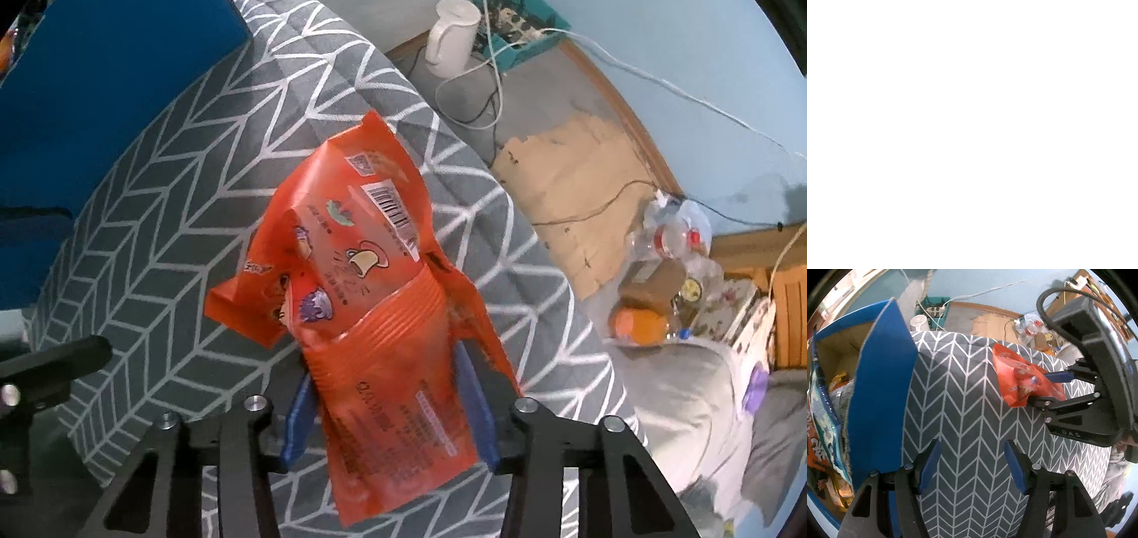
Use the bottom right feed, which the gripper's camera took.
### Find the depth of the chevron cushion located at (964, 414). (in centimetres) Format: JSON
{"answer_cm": 18.8}

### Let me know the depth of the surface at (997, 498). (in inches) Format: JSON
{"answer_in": 7.0}

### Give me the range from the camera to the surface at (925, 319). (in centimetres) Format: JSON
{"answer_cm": 67.9}

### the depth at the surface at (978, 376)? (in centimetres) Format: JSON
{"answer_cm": 19.6}

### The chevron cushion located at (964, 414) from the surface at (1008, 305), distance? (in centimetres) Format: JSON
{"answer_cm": 128.7}

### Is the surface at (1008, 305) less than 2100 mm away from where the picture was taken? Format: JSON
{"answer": true}

